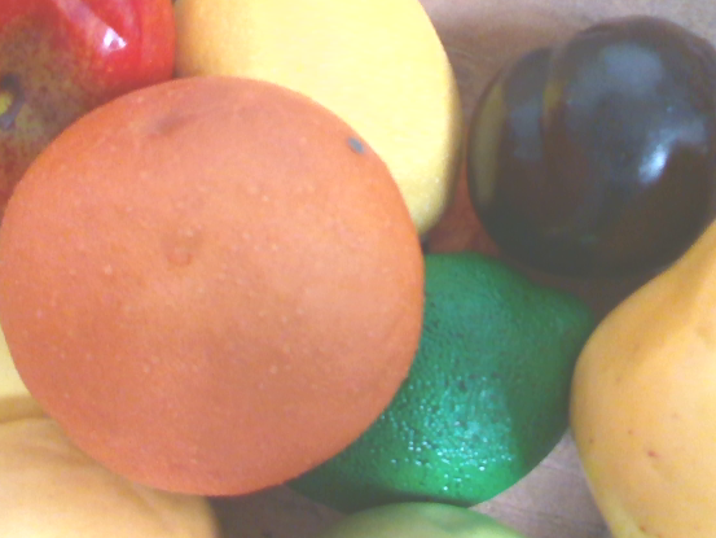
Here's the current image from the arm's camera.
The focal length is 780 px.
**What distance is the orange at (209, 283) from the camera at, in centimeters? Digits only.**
11.5

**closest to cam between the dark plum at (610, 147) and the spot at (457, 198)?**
dark plum at (610, 147)

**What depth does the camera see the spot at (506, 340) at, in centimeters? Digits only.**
17.3

